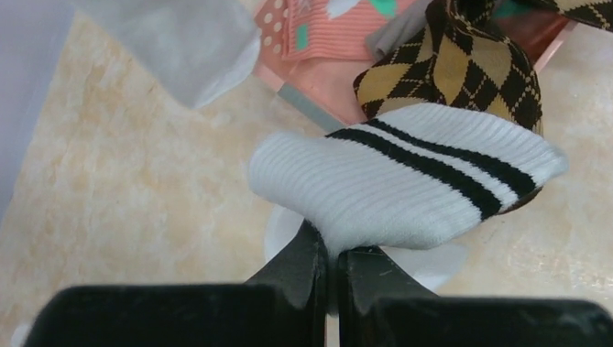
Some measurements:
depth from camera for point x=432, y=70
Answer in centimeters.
29.7
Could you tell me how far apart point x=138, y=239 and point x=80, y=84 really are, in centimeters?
22.8
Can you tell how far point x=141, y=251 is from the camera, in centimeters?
45.1
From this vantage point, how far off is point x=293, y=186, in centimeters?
11.4
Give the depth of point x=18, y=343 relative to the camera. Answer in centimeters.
49.7
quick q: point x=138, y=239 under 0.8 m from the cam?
yes
